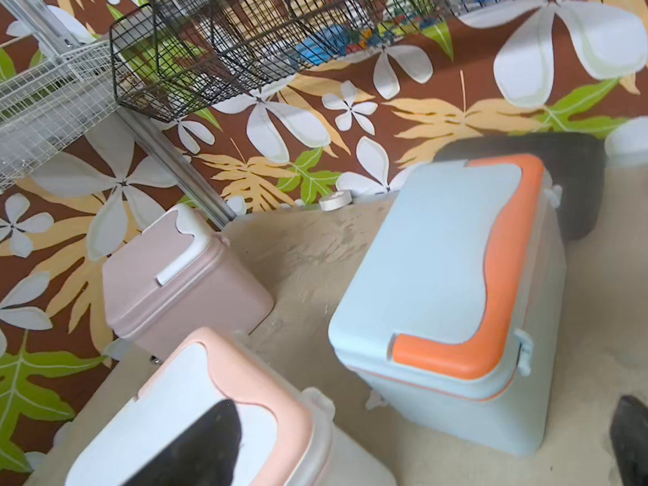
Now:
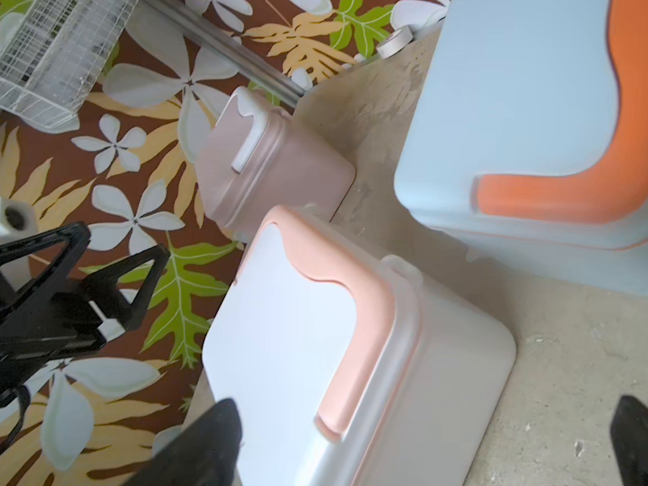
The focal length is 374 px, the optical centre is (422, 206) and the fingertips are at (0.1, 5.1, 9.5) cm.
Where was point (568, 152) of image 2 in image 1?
[452, 328]
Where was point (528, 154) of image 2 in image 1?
[430, 325]
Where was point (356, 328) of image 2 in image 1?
[273, 449]
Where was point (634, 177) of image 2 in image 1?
[488, 352]
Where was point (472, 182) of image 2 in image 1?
[391, 337]
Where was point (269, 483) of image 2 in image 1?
out of view
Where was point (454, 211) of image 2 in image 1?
[373, 356]
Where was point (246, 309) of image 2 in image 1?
[149, 426]
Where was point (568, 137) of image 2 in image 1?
[455, 319]
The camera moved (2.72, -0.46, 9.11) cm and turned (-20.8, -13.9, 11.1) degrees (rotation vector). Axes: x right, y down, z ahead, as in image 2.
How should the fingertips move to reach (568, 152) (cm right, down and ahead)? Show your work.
In image 1: (452, 328)
Lens distortion: small, but non-square pixels can throw off triangulation
Depth by eye: about 16.1 cm
Right of the camera = (x - centre x) * depth / focal length = (568 - 422) * 16.1 / 374 = 6.3 cm
Down from the camera = (y - centre y) * depth / focal length = (152 - 206) * 16.1 / 374 = -2.3 cm
Offset = (right, down, depth) - fingertips = (6.3, -2.3, 16.1) - (0.1, 5.1, 9.5) = (6.2, -7.4, 6.6) cm
Between the fingers? no
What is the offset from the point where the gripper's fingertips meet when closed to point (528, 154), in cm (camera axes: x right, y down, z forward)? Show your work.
In image 1: (430, 325)
Lens distortion: small, but non-square pixels can throw off triangulation
Depth by eye: about 17.5 cm
Right of the camera = (x - centre x) * depth / focal length = (528 - 422) * 17.5 / 374 = 5.0 cm
Down from the camera = (y - centre y) * depth / focal length = (154 - 206) * 17.5 / 374 = -2.4 cm
Offset = (right, down, depth) - fingertips = (5.0, -2.4, 17.5) - (0.1, 5.1, 9.5) = (4.9, -7.5, 8.0) cm
Between the fingers? no
